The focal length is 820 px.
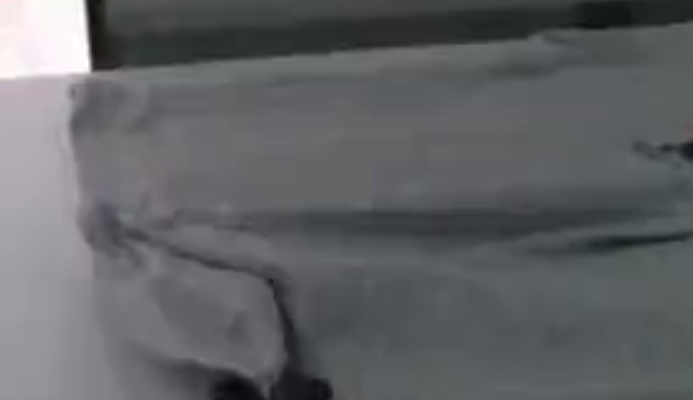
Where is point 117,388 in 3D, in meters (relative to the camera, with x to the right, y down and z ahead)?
(-0.068, 0.056, 0.235)

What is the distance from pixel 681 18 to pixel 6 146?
1.242m

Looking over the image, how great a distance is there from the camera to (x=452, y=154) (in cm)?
40.7

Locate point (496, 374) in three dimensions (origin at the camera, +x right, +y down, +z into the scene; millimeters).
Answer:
(41, 49, 238)

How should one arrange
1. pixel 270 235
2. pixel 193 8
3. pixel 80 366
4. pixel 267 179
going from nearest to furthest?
pixel 80 366 < pixel 270 235 < pixel 267 179 < pixel 193 8

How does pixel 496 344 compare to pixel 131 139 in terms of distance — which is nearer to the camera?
pixel 496 344

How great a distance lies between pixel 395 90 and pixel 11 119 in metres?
0.228

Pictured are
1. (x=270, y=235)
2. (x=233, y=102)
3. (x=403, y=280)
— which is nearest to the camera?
(x=403, y=280)

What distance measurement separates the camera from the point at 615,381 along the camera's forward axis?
0.241 meters

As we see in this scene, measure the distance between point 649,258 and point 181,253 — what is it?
0.167 meters

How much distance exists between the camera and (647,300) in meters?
0.276

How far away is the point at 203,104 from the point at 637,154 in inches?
9.00

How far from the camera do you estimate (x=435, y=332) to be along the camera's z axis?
254mm

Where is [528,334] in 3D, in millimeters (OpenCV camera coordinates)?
(53, 40, 255)

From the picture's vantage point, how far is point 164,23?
1.041 metres

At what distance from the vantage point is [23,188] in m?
0.360

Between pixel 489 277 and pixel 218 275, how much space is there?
9.1 centimetres

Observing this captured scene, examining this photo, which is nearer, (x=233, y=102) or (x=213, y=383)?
(x=213, y=383)

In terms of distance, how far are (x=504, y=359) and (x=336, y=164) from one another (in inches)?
6.65

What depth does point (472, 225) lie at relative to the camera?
1.136ft

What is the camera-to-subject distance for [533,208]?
13.78 inches

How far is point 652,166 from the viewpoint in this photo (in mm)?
397

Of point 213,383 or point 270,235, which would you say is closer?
point 213,383
